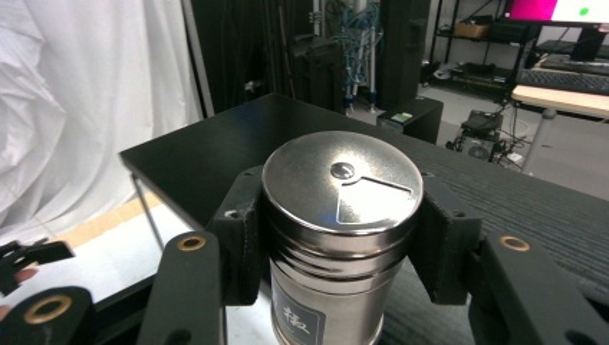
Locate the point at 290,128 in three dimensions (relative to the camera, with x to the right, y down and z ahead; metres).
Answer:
(-0.014, -0.044, 0.323)

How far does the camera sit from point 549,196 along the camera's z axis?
219 mm

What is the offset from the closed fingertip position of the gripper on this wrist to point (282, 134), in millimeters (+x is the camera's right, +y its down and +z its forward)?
(-31, -44, 199)

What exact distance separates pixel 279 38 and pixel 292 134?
5.368 feet

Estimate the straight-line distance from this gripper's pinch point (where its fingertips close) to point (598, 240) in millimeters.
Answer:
182

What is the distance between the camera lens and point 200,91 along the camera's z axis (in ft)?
6.22

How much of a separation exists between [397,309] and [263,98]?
0.998 feet

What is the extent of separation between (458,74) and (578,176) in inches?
58.89

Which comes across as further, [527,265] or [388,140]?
[388,140]

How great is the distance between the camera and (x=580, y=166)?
1622 millimetres

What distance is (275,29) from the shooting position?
5.728 feet

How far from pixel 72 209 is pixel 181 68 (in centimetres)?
90.6

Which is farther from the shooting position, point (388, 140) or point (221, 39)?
point (221, 39)

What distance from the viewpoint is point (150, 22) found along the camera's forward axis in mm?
1519

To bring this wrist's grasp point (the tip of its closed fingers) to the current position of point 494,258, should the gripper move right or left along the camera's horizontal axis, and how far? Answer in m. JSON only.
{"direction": "right", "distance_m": 0.029}

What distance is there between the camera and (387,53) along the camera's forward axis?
7.430 ft

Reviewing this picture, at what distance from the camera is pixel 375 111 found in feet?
8.39

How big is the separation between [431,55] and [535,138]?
74.17 inches

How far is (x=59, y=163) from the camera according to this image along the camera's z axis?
58.52 inches

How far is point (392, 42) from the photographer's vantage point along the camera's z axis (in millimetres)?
2201

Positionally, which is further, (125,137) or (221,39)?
(221,39)

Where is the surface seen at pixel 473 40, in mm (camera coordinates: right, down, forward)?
(1389, -1074, 2547)

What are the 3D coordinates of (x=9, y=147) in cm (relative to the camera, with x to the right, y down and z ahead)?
(-124.8, -10.2, 131.2)

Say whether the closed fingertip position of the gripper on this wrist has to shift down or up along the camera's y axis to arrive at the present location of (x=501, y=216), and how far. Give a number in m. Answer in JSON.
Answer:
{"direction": "down", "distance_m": 0.023}

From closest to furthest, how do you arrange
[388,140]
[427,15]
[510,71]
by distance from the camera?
[388,140] < [427,15] < [510,71]

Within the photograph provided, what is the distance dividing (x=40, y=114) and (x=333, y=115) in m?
1.56

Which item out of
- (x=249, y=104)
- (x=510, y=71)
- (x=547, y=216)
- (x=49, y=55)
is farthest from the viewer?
(x=510, y=71)
